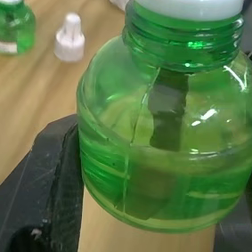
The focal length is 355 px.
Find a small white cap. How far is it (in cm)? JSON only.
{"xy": [68, 34], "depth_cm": 30.7}
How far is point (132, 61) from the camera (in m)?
0.071
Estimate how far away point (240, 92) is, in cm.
7.3
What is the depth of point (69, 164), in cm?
7.7
